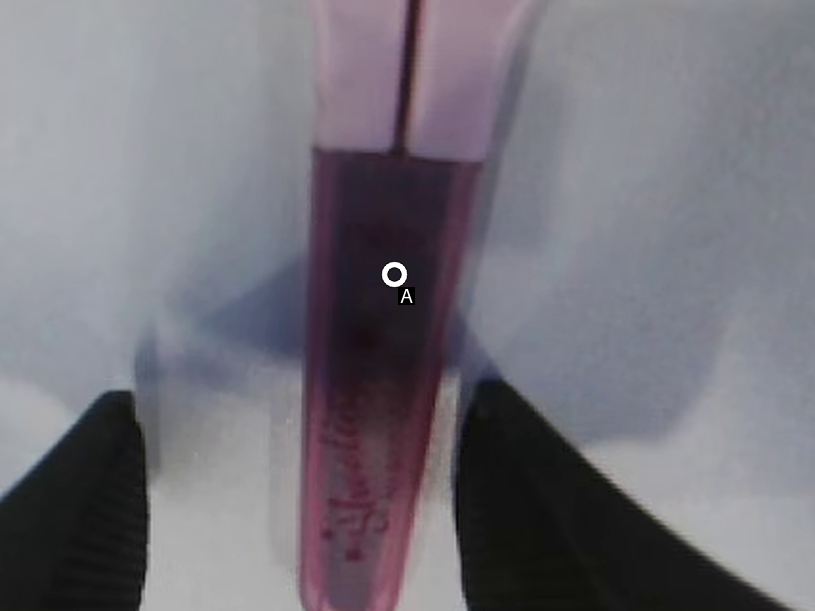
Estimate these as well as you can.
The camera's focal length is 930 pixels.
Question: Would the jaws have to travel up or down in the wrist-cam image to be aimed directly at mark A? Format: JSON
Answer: {"result": "up"}

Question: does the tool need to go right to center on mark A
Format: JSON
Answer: {"result": true}

